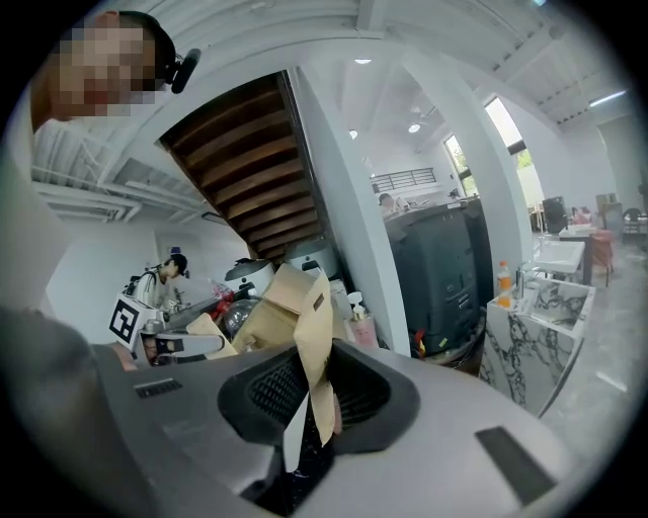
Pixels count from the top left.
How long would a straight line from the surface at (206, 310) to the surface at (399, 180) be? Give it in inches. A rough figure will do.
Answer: 166 in
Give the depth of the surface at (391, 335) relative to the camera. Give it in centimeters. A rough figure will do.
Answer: 78 cm
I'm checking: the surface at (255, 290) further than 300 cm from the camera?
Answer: no
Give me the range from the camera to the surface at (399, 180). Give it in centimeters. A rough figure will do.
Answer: 326 cm
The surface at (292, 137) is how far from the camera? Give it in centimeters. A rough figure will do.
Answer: 132 cm
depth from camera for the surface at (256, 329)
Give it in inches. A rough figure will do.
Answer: 21 in
